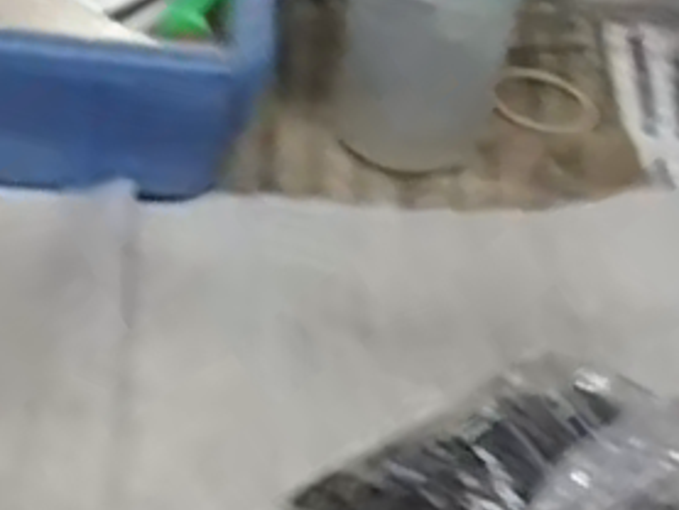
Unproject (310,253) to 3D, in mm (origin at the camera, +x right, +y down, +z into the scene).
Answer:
(-12, 0, 562)

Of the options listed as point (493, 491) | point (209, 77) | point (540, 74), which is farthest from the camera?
point (540, 74)

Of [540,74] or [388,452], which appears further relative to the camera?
[540,74]

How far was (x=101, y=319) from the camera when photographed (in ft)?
1.681

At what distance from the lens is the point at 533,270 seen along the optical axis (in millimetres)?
567

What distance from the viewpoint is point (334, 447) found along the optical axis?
487 mm

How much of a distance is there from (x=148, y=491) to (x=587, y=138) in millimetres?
297

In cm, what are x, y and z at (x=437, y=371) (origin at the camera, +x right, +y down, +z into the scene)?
(3.6, 4.3, 52.2)

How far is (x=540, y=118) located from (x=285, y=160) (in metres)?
0.129

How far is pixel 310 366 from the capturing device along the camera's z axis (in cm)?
51.7

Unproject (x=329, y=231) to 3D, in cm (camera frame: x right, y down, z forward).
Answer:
(-0.4, -0.9, 57.5)

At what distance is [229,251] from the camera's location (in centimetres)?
55.5

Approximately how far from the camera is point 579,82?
2.293 feet

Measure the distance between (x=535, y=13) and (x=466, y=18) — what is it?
18.5 centimetres

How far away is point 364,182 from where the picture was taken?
0.618 meters

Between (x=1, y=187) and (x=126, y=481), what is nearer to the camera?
(x=126, y=481)

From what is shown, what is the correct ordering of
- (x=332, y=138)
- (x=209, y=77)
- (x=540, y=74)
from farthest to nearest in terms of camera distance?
1. (x=540, y=74)
2. (x=332, y=138)
3. (x=209, y=77)

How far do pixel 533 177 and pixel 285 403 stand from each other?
19.7cm

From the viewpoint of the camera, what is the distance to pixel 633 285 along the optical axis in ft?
1.834

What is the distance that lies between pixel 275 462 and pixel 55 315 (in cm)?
10.0

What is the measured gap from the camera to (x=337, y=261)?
0.561m

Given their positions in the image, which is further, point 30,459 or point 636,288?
point 636,288

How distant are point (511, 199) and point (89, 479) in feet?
0.831
